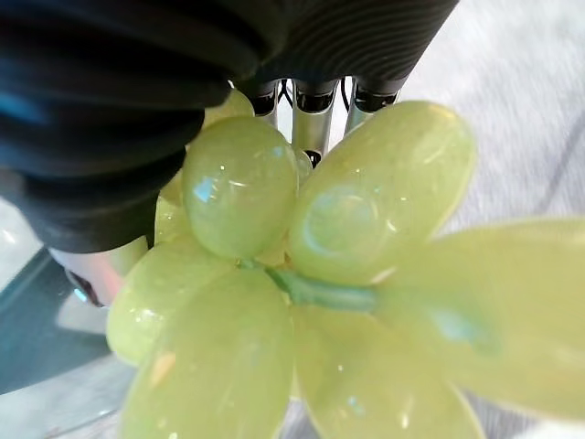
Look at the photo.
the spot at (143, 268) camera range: 70 mm.
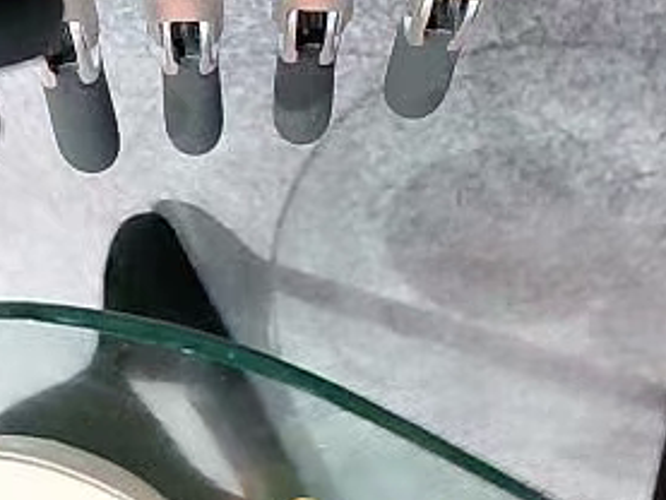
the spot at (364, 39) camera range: 665 mm.
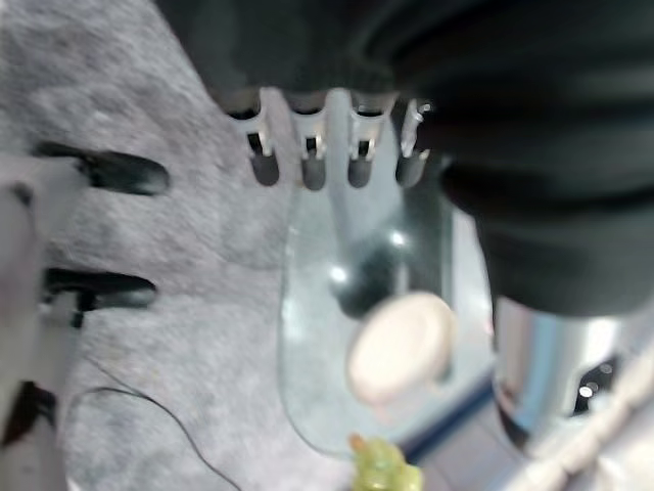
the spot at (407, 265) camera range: 432 mm.
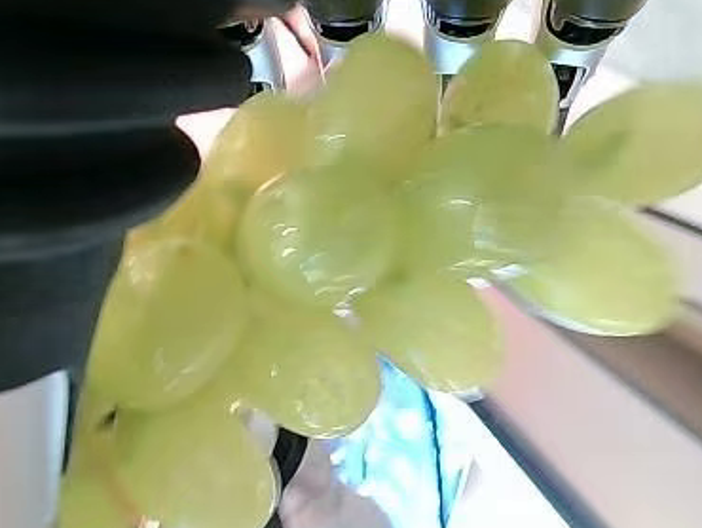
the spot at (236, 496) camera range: 106 mm.
